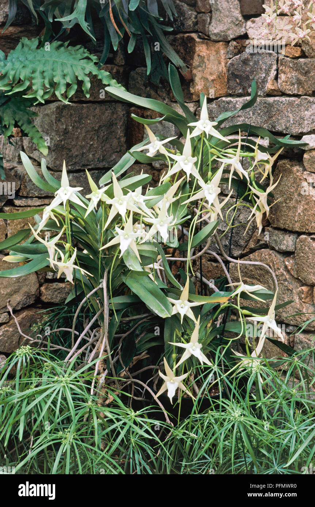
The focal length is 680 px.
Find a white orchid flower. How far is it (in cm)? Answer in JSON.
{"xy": [235, 163], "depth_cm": 160.2}
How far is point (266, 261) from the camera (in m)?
1.886
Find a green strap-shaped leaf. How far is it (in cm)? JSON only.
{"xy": [148, 293], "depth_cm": 156.4}
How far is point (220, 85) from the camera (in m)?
1.981
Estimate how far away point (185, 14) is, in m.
2.017
